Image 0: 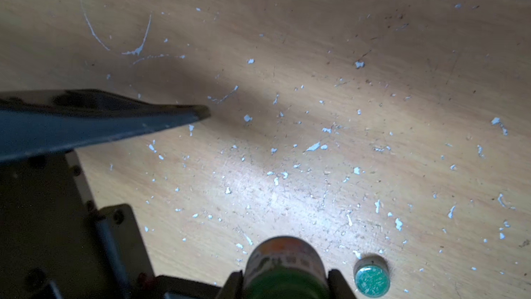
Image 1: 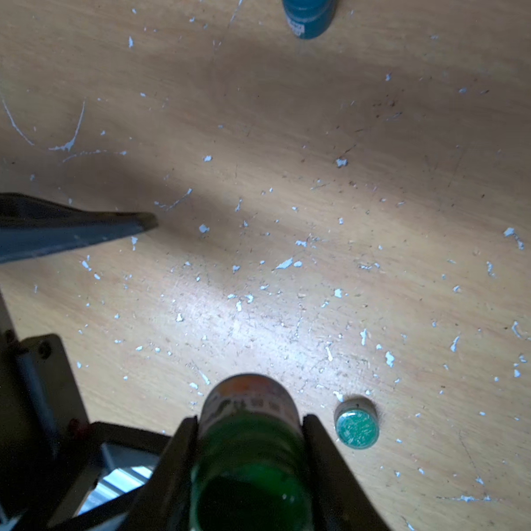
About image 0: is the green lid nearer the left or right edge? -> right
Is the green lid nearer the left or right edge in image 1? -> right
